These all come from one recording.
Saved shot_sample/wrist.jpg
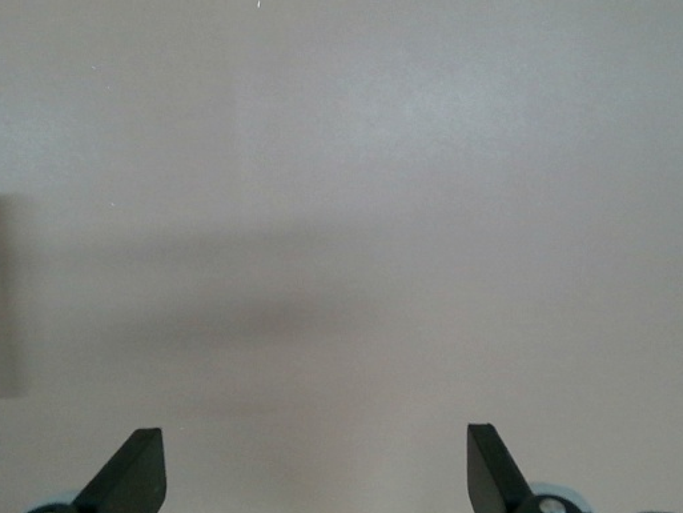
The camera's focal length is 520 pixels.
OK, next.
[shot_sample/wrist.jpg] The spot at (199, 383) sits twenty-six inches from the camera.
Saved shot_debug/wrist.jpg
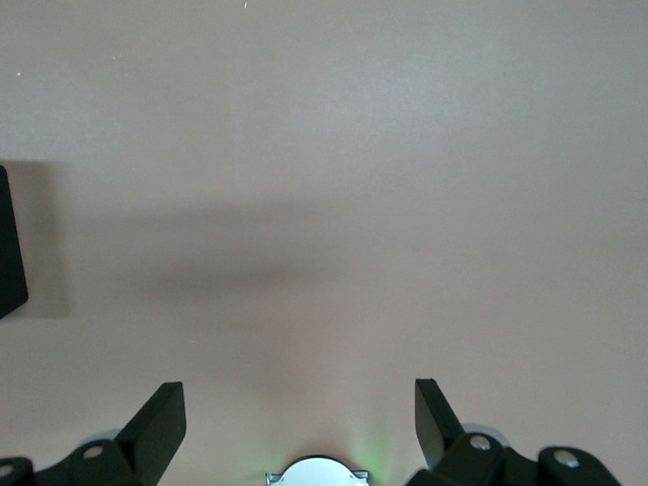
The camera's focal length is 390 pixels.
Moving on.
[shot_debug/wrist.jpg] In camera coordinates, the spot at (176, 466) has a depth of twenty-nine inches.
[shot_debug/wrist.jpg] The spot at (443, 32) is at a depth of twenty-one inches.
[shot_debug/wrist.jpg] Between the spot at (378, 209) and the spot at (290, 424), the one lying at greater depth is the spot at (290, 424).
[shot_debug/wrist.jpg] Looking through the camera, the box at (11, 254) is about twenty-three inches away.
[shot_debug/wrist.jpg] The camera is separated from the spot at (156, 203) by twenty-four inches.
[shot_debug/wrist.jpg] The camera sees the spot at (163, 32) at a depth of twenty-one inches.
